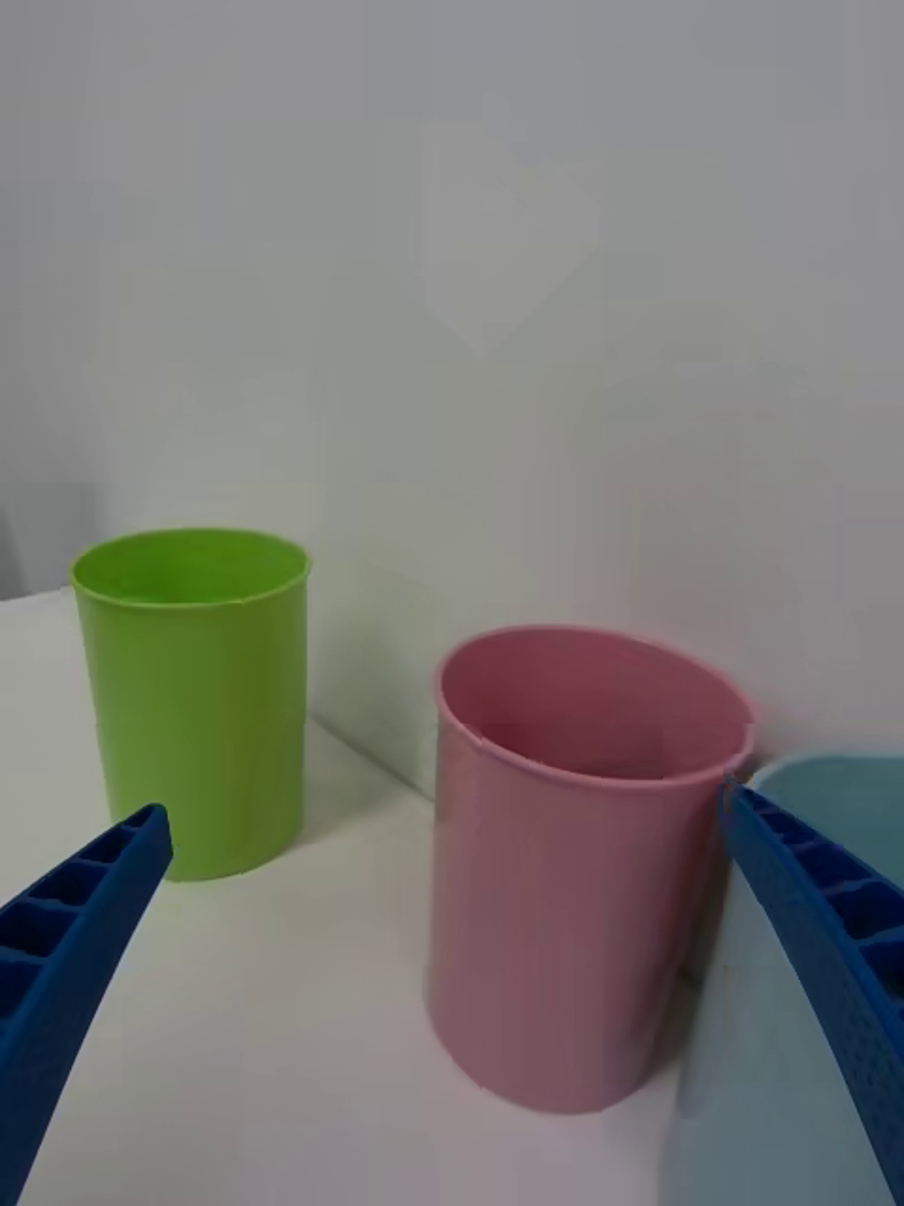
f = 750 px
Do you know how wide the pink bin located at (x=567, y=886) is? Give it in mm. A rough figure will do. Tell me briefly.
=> I'd say 143 mm.
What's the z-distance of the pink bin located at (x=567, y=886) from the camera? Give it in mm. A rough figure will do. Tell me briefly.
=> Looks like 341 mm.
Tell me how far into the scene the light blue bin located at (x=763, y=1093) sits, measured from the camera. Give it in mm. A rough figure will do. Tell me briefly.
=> 284 mm, roughly.
